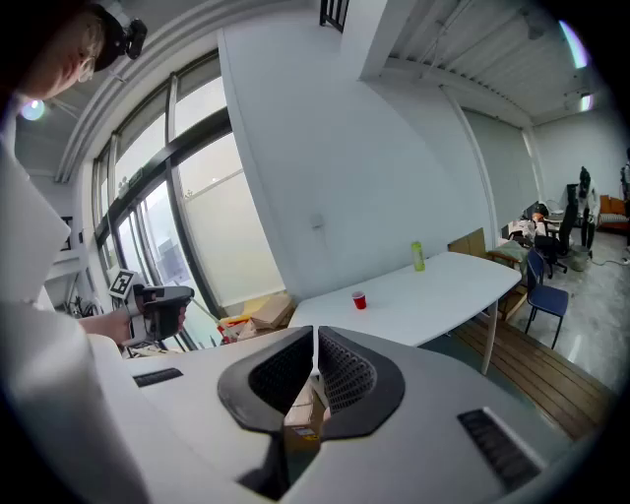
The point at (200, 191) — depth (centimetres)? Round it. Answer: 123 centimetres
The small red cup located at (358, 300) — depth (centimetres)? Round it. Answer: 67 centimetres
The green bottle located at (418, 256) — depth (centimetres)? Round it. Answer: 78 centimetres
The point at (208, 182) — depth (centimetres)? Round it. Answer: 122 centimetres
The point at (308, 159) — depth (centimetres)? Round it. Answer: 94 centimetres
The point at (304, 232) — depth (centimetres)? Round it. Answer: 101 centimetres
